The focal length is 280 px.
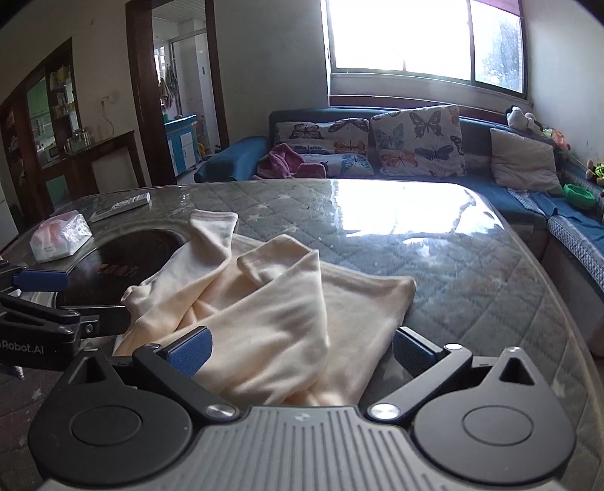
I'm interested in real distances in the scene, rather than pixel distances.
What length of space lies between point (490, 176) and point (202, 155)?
3657 mm

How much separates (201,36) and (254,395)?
4.622 m

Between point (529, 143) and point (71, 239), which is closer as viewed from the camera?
point (71, 239)

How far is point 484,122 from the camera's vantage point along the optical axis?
1.515m

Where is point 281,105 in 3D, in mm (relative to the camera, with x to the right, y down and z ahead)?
(-138, -1106, 1778)

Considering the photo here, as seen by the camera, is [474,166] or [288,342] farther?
[474,166]

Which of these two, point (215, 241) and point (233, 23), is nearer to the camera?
point (215, 241)

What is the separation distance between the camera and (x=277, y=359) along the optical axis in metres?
0.193

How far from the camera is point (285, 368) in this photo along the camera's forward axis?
0.181 metres

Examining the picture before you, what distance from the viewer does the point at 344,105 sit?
196.0 cm

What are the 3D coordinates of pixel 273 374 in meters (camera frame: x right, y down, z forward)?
(-0.018, 0.076, 0.178)

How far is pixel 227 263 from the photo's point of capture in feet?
0.996

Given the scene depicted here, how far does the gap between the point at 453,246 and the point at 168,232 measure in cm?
43.6

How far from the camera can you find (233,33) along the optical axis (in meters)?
1.482

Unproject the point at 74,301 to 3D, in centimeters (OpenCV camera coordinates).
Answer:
(-32.0, 5.7, 29.7)

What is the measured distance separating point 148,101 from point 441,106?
2333 millimetres

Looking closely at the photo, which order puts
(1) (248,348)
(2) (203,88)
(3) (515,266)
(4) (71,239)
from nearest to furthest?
(1) (248,348) → (3) (515,266) → (4) (71,239) → (2) (203,88)

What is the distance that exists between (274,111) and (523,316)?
6.304 feet

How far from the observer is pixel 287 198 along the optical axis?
1.614ft

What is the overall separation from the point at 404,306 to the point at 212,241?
0.238 m

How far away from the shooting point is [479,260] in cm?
30.6

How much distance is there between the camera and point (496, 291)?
257 millimetres

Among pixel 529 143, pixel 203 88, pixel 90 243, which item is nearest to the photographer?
pixel 90 243
